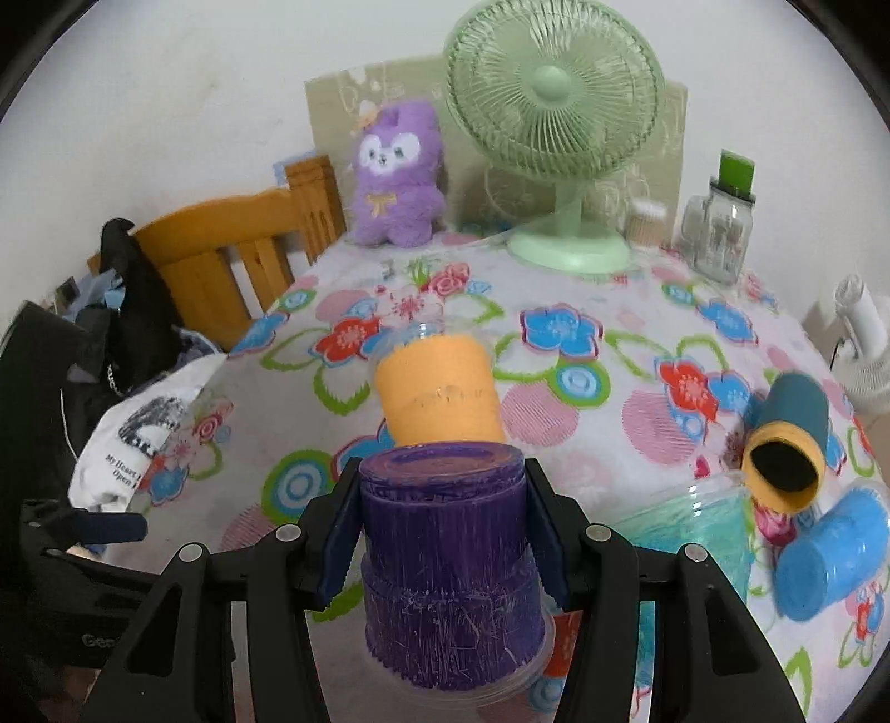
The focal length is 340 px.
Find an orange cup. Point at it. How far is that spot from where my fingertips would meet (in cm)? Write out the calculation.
Where the fingertips would meet: at (445, 474), depth ≈ 12.9 cm
Orange cup: at (440, 390), depth ≈ 16.3 cm
Ahead = object depth - fingertip depth = 16.3 - 12.9 = 3.4 cm
Right of the fingertips ≈ -0.2 cm
Down from the fingertips ≈ -3.2 cm
Straight-line distance = √(ahead² + right² + down²) = √(3.4² + (-0.2)² + (-3.2)²) = 4.7 cm
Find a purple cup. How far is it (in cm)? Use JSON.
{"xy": [448, 562], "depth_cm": 8.1}
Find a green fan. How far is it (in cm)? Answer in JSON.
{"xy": [557, 112], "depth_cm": 22.0}
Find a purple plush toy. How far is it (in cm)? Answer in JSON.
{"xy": [395, 178], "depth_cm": 39.2}
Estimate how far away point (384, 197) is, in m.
0.408
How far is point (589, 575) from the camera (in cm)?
6.5
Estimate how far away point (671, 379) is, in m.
0.233
